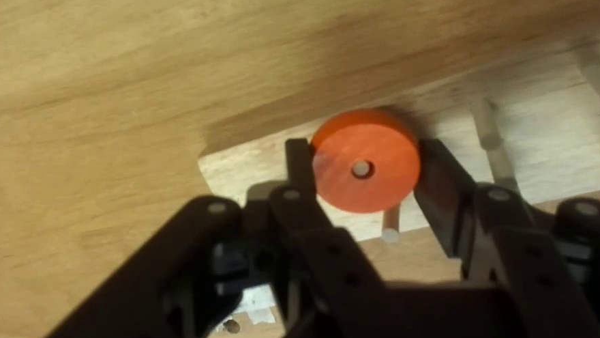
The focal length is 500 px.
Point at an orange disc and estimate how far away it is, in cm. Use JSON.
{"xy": [366, 158], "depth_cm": 15.8}
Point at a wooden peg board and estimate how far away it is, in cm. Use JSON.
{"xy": [560, 126], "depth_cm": 16.0}
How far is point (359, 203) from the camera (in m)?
0.165
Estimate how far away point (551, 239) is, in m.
0.100
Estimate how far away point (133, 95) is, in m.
0.212
